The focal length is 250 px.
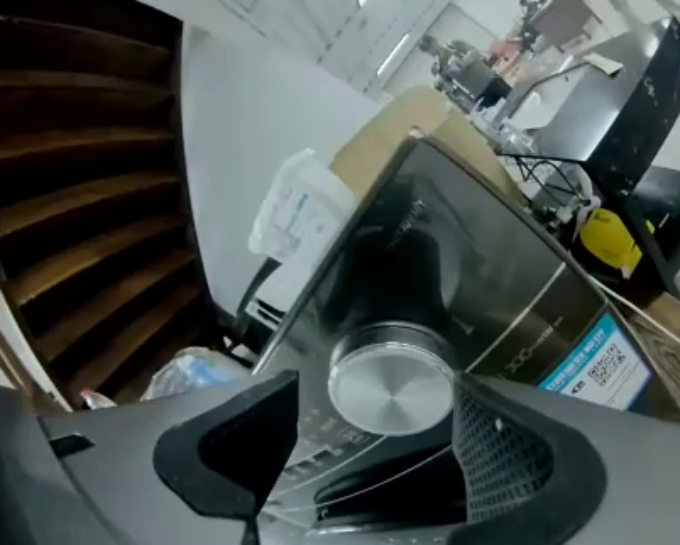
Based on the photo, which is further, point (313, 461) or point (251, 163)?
point (251, 163)

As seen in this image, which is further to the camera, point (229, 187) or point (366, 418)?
point (229, 187)

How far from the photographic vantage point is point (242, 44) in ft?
4.13

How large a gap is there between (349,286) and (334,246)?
0.02 metres

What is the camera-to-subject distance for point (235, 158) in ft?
4.93

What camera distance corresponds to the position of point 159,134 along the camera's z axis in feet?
4.20

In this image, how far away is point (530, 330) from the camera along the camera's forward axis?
0.347 ft

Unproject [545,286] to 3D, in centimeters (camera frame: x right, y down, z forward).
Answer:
(9.6, 0.8, 9.8)

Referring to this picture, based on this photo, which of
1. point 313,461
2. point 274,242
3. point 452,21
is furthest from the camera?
point 452,21

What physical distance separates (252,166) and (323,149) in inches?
18.37

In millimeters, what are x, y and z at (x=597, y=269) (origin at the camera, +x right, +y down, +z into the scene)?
(864, 8, 614)

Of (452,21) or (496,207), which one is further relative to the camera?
(452,21)

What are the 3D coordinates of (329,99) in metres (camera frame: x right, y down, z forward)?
(-0.088, -1.068, 1.379)

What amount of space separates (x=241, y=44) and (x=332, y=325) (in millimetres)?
1978

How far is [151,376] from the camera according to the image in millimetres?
1407

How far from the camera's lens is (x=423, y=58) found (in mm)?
4667

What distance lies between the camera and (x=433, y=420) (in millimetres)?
117

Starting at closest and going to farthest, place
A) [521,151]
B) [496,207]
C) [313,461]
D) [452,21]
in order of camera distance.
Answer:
1. [496,207]
2. [313,461]
3. [521,151]
4. [452,21]

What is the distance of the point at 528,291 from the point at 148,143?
5.924 ft

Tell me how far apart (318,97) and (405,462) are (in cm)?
173.7

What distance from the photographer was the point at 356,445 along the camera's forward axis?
155 millimetres

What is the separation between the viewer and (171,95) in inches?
49.78
